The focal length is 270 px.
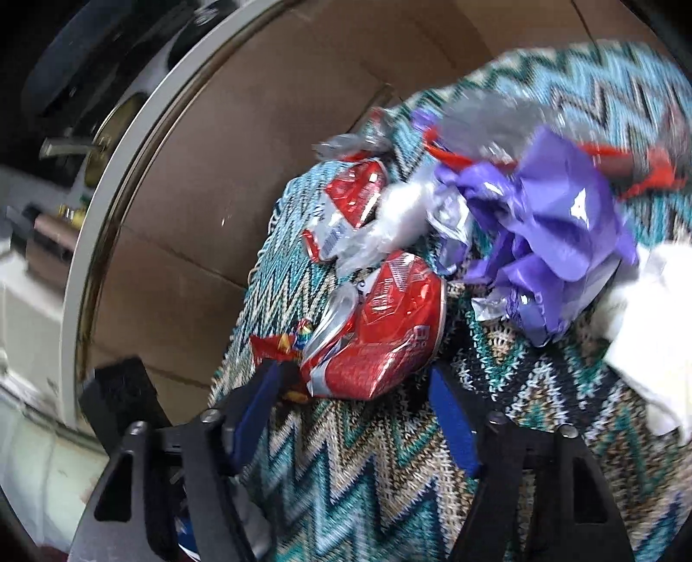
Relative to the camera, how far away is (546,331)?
77mm

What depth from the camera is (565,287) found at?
69 mm

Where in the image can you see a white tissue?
(644,346)

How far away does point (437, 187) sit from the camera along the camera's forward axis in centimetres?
14.1

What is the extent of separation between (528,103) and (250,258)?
0.49 m

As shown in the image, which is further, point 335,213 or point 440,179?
point 335,213

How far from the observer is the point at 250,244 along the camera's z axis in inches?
18.78

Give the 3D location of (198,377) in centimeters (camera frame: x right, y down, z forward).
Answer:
(-34.2, 18.4, 50.3)

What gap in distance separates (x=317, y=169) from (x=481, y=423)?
38.0 centimetres

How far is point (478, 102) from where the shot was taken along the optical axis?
9.3cm

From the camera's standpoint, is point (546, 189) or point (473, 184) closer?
point (546, 189)

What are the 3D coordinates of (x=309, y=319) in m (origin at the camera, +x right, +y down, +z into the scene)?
(-0.037, 0.021, 0.228)

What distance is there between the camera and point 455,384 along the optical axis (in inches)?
3.56

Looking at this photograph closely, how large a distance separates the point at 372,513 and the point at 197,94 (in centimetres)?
59.4

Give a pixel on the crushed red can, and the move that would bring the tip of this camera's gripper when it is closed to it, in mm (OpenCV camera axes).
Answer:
(384,328), offset (13, -22, -17)

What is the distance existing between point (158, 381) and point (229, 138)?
1.703 feet

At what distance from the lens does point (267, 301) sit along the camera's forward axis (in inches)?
11.99

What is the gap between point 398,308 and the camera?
11.4cm
